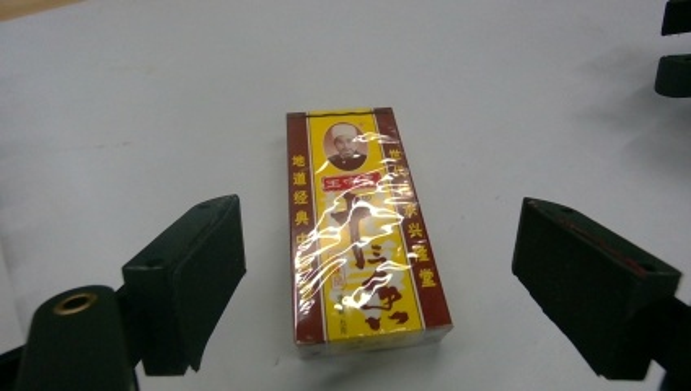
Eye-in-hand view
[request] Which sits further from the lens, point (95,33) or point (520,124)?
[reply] point (95,33)
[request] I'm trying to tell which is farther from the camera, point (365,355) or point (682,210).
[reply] point (682,210)
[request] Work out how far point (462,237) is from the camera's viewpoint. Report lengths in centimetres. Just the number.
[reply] 18
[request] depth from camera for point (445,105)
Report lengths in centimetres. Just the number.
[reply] 23
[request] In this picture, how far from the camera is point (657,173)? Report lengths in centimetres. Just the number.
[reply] 21
